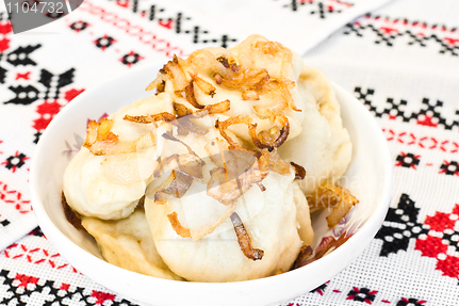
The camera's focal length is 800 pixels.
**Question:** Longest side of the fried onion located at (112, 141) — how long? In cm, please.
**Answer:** 2.9 centimeters

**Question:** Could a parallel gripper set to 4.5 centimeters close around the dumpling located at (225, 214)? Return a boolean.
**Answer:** false

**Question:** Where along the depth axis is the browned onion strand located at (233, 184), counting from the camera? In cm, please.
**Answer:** 32.4 centimeters

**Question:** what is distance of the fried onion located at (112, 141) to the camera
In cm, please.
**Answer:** 33.8 centimeters

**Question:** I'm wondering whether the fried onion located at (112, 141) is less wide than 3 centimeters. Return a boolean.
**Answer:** true

